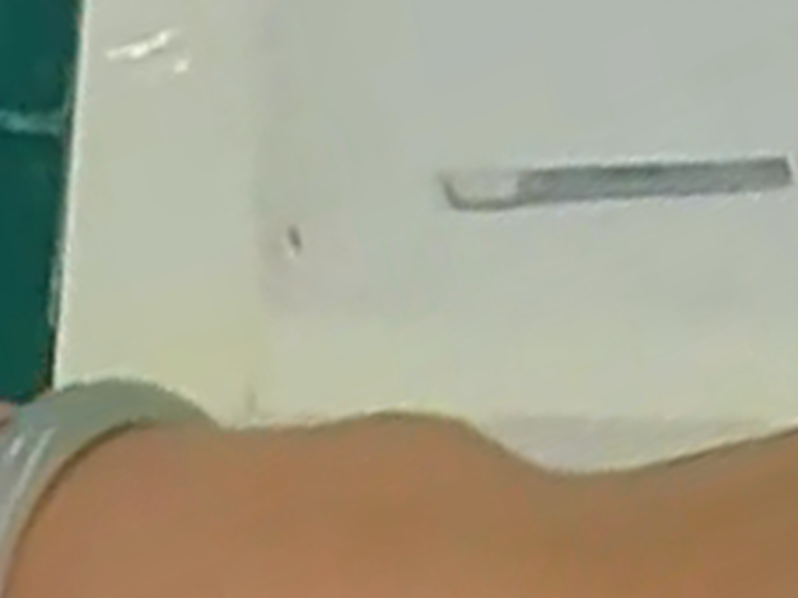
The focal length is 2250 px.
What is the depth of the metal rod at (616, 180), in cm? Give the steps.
Edge pixels: (441, 196), (793, 172)
Real size ≈ 5.0 cm
Apparent size = sqrt((793 - 441)^2 + (196 - 172)^2) = 353 px
Depth = focal length * real size / apparent size = 2250 * 5.0 / 353 = 31.9 cm
